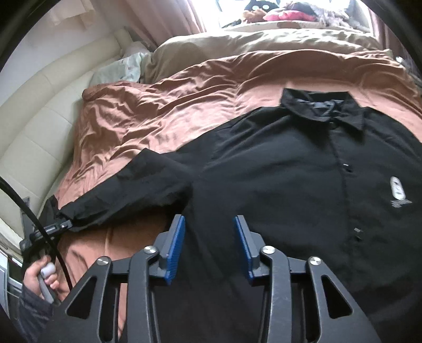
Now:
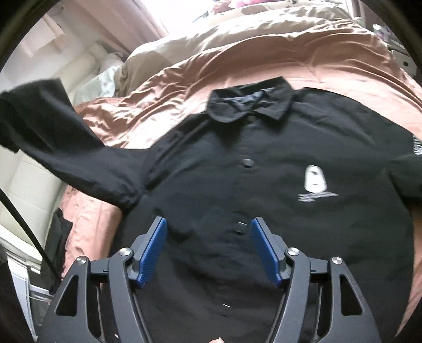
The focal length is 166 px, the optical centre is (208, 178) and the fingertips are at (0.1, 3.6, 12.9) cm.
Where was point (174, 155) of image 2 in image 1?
[246, 145]
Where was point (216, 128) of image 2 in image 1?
[300, 127]
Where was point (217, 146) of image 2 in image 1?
[309, 145]
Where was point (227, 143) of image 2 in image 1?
[318, 144]
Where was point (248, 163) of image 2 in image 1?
[349, 167]
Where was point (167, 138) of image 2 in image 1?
[231, 128]
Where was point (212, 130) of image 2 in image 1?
[295, 127]
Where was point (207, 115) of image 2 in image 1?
[288, 110]
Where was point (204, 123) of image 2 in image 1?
[285, 118]
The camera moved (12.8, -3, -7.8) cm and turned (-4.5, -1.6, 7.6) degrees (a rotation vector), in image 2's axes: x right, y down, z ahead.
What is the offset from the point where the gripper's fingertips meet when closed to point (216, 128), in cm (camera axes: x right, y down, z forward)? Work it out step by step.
In image 1: (300, 127)
Lens distortion: too large to triangulate
Estimated depth ≈ 30.0 cm
Right of the camera ≈ 1.5 cm
Down from the camera ≈ -9.2 cm
Offset = (right, down, depth) - fingertips = (1.5, -9.2, 30.0) - (0.1, 3.6, 12.9) = (1.4, -12.8, 17.1) cm
If I closed now, would that point be between the fingertips? no
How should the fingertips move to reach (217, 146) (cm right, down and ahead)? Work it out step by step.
In image 1: (309, 145)
Lens distortion: too large to triangulate
Estimated depth ≈ 28.2 cm
Right of the camera = (x - centre x) · depth / focal length = (217 - 208) · 28.2 / 166 = 1.5 cm
Down from the camera = (y - centre y) · depth / focal length = (146 - 178) · 28.2 / 166 = -5.4 cm
Offset = (right, down, depth) - fingertips = (1.5, -5.4, 28.2) - (0.1, 3.6, 12.9) = (1.4, -9.0, 15.3) cm
If I closed now, would that point be between the fingertips? no
